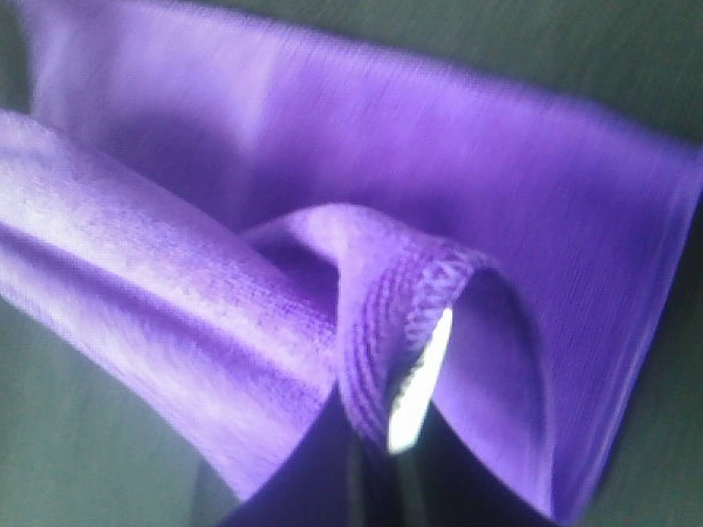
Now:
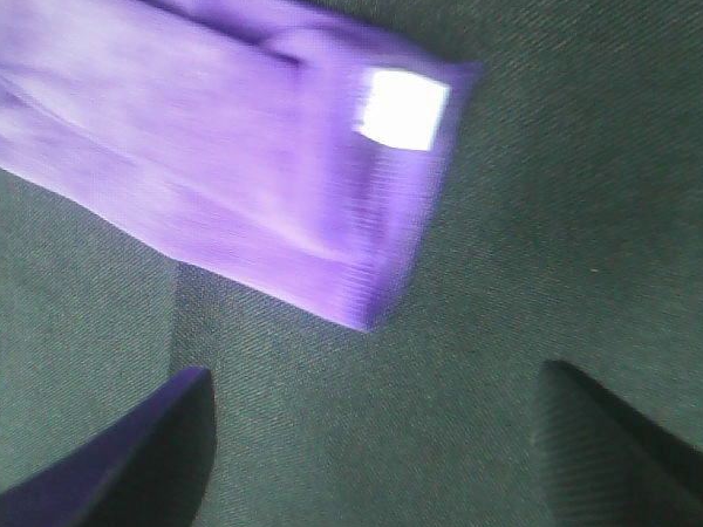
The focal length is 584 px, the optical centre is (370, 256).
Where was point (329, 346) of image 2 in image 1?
hidden
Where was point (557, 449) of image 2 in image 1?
on the gripper
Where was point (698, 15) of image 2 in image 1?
out of view
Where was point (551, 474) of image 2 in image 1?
on the gripper
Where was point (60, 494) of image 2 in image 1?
on the gripper
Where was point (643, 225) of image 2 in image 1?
out of view
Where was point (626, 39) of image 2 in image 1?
out of view
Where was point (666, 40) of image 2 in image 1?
out of view
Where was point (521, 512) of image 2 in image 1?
out of view
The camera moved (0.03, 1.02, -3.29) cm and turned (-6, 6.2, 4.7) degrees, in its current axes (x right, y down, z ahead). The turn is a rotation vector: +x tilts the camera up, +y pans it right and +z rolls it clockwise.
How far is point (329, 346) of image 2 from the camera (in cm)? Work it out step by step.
Match in image 1: hidden, so can't triangulate
Depth by eye ≈ 25.9 cm
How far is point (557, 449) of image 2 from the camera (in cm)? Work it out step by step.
Match in image 1: it moves with the camera, so can't triangulate
Depth by eye ≈ 10.8 cm
